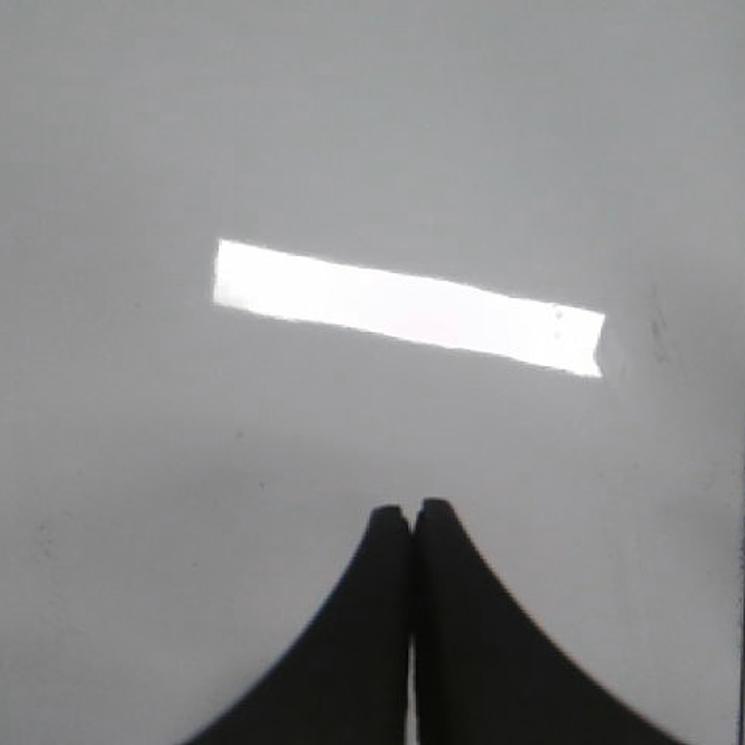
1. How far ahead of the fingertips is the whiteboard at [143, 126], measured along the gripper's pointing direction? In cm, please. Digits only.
12.0
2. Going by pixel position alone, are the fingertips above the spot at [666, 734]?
yes
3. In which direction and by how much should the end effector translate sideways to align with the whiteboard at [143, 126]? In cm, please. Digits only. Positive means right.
-7.3
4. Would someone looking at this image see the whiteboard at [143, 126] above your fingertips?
yes
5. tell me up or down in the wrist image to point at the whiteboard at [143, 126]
up
